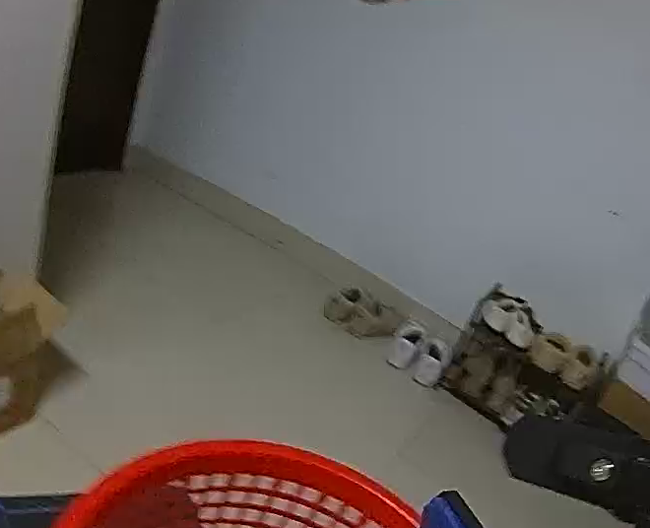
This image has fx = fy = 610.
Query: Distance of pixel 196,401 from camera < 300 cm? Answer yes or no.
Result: yes
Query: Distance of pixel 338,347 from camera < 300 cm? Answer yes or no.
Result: yes
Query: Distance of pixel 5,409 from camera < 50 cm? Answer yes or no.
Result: no
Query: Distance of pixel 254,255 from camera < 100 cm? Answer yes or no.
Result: no
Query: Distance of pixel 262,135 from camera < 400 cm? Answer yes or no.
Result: yes
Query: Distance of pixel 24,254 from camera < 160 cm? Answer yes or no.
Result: yes
